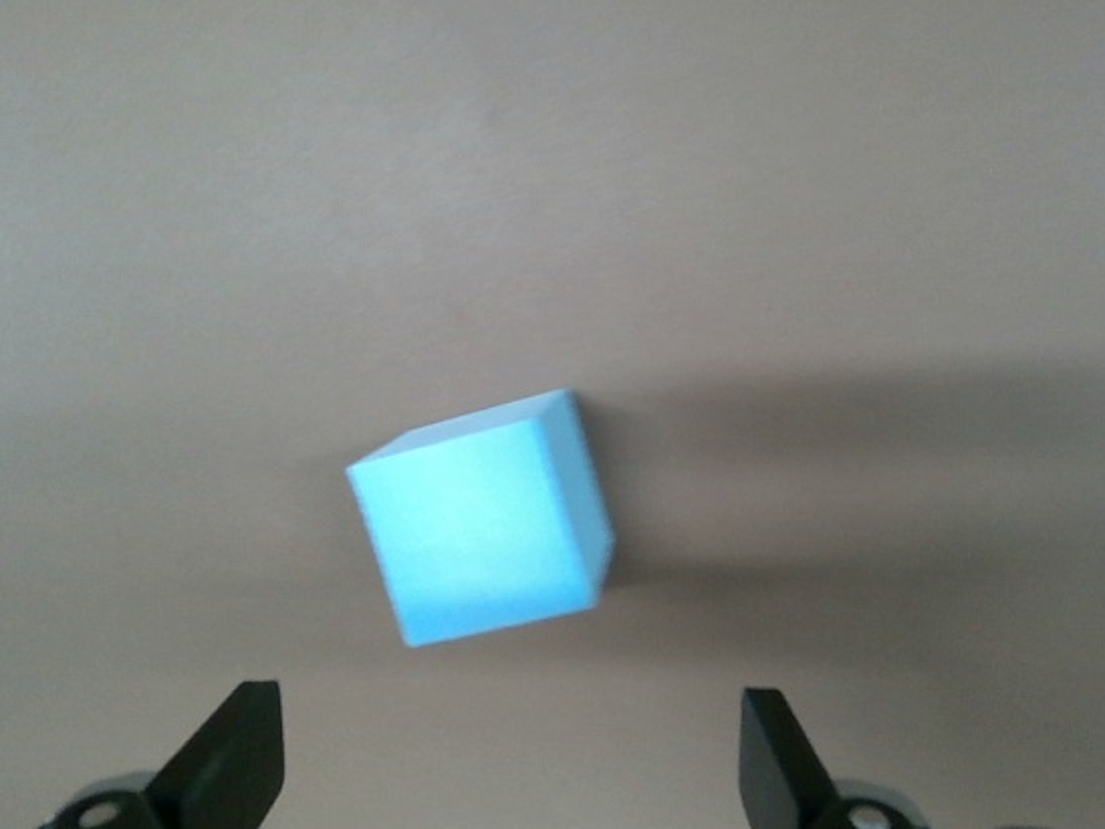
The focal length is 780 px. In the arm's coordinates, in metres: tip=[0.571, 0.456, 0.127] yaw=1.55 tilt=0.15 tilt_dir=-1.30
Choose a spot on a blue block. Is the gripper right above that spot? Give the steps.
Blue block: at (480, 505)
Going straight down, the gripper lands at: (563, 587)
Gap right in the image: about -0.024 m
Gap up in the image: about 0.023 m
Image right, in the arm's axes = (cos(yaw), sin(yaw)) = (cos(1.55), sin(1.55)) = (0.021, 1.000)
Image up, in the arm's axes = (-sin(yaw), cos(yaw)) = (-1.000, 0.021)
Move = gap right * image right + gap up * image up = -0.024 * (0.021, 1.000) + 0.023 * (-1.000, 0.021) = (-0.024, -0.024) m
Goal = tip + move = (0.571, 0.456) + (-0.024, -0.024) = (0.547, 0.432) m
Distance to move = sqrt((-0.024)^2 + (-0.024)^2) = 0.034 m
Lined up (within 0.02 m)? 0.034 >= 0.02, so no
